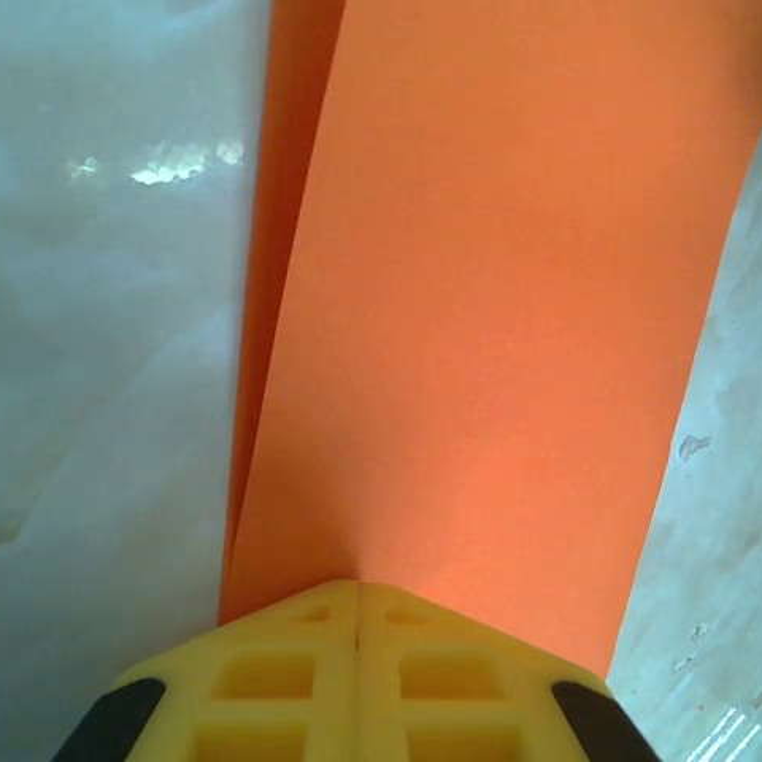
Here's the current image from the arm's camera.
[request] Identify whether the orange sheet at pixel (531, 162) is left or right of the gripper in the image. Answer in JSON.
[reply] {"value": "right"}
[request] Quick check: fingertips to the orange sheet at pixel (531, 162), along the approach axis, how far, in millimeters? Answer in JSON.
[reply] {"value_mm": 23}
